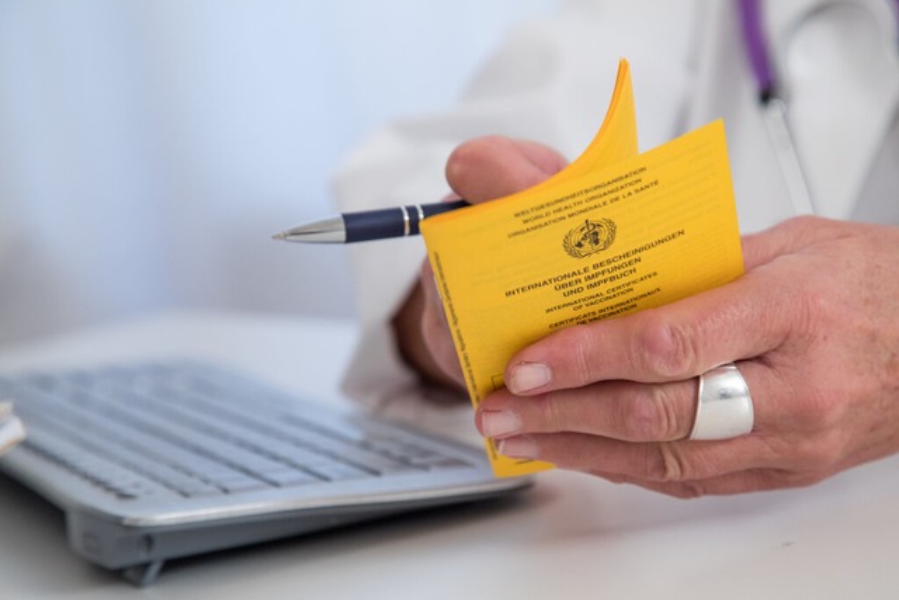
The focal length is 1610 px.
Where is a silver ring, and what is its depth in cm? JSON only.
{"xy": [722, 405], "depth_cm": 49.5}
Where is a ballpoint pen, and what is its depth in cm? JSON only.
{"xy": [368, 224], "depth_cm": 48.3}
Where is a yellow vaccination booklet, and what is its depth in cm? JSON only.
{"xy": [585, 246], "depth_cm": 46.0}
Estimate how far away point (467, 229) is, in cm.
45.0
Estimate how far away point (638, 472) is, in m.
0.520
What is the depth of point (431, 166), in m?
0.724
